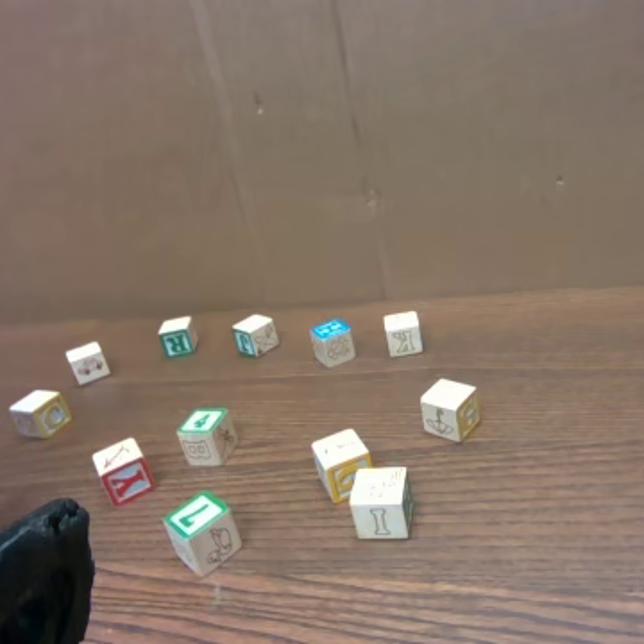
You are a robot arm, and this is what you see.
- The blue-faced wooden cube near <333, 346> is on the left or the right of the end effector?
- left
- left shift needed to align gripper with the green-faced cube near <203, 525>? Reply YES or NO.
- YES
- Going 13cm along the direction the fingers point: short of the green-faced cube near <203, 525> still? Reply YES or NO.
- YES
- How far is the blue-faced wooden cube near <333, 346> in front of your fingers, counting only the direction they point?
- 39.8cm
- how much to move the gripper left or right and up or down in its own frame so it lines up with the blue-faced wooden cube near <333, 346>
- left 5.8cm; down 17.0cm
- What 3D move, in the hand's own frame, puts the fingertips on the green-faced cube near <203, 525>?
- left 10.9cm; down 17.1cm; forward 17.7cm
